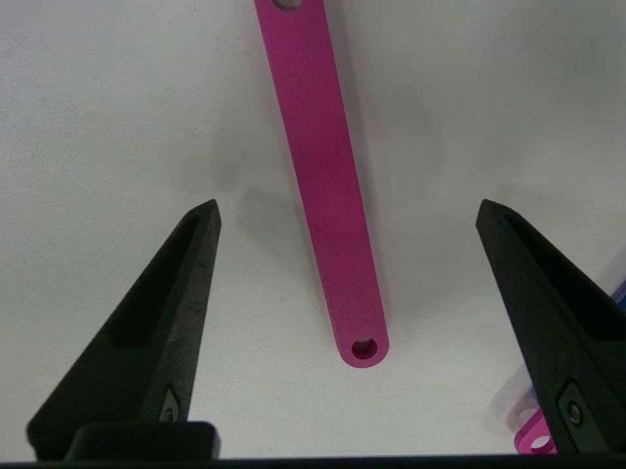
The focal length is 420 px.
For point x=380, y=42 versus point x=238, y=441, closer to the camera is point x=380, y=42.
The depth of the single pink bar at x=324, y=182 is 13 centimetres.
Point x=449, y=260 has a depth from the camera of 15 centimetres.
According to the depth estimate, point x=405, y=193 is 14 centimetres from the camera.
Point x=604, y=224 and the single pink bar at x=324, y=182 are 10 centimetres apart.
